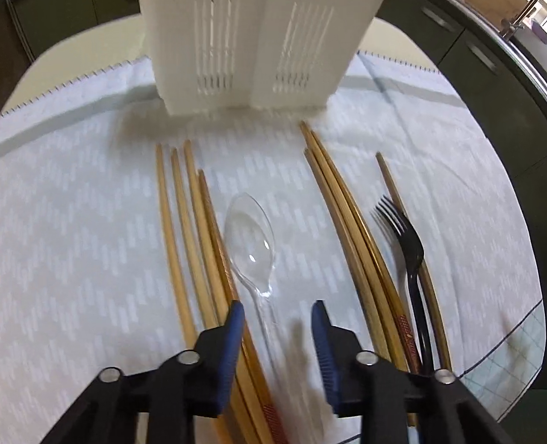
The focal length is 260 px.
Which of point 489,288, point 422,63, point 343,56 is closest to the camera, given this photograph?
point 343,56

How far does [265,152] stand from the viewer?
17.9cm

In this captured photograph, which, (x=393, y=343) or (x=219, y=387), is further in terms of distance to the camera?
(x=393, y=343)

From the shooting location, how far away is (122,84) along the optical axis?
18.9 centimetres

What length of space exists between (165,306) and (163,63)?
0.486ft

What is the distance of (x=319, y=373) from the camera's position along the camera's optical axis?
0.132 m

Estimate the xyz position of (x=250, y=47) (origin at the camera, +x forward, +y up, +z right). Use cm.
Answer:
(13.6, 10.9, -1.4)

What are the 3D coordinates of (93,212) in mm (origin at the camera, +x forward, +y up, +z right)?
(145, 9, -119)

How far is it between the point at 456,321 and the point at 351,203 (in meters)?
0.125

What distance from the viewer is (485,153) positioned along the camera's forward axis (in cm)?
24.1

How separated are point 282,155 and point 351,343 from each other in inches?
5.29

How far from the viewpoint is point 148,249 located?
0.143 meters

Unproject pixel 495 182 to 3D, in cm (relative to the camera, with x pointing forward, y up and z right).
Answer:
(22.5, 5.3, 26.0)

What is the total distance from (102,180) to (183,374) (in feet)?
0.486

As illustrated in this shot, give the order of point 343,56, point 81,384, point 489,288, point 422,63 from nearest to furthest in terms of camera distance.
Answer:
point 81,384 < point 343,56 < point 489,288 < point 422,63

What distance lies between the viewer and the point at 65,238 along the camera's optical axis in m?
0.136

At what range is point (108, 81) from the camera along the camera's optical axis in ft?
0.622

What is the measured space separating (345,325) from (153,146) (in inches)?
6.90

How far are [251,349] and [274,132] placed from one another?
0.147 meters

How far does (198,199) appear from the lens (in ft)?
0.517

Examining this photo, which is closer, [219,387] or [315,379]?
[219,387]

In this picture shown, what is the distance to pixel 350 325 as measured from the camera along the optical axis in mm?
145

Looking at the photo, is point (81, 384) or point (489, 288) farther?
point (489, 288)
